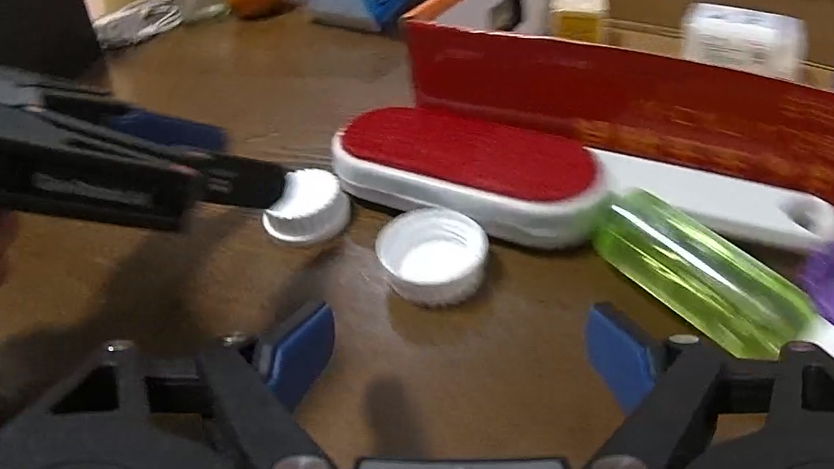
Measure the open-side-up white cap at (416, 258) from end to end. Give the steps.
Physical size ≈ 4.2 cm
Opposite edges: (377, 258), (488, 258)
Apparent size = 488 - 377 = 111 px
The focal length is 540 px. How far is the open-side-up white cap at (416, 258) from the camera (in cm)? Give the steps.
Distance = focal length × physical size / apparent size = 540 × 4.2 / 111 = 20.4 cm
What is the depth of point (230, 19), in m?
0.55
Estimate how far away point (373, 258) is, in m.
0.23
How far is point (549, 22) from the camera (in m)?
0.42
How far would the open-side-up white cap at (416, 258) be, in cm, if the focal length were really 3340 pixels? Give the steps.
Distance = focal length × physical size / apparent size = 3340 × 4.2 / 111 = 126.4 cm
